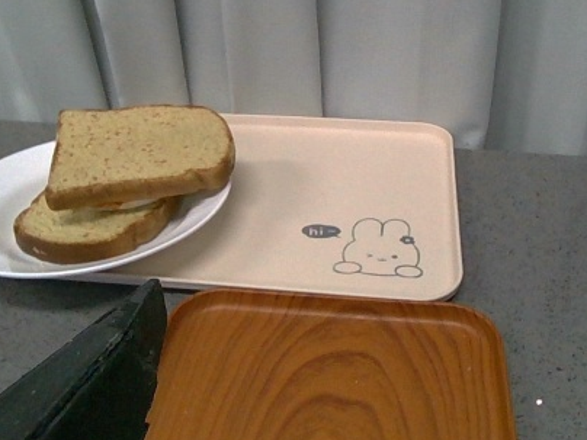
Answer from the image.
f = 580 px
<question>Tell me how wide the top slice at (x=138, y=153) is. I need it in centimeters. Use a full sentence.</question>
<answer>Side to side, the width of the top slice at (x=138, y=153) is about 13.7 centimeters.</answer>
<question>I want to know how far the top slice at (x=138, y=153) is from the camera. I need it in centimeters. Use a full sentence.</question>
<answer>The distance between the lens and the top slice at (x=138, y=153) is 45.8 centimeters.</answer>
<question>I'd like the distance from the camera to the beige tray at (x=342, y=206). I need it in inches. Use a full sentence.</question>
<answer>The estimated depth of the beige tray at (x=342, y=206) from the camera is 20.7 inches.</answer>
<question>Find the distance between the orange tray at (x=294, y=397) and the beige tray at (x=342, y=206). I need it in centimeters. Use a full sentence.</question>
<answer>The Euclidean distance from the orange tray at (x=294, y=397) to the beige tray at (x=342, y=206) measures 20.3 centimeters.</answer>
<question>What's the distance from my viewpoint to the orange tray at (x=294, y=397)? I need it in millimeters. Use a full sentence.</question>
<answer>The orange tray at (x=294, y=397) lies at roughly 353 millimeters from the camera.</answer>
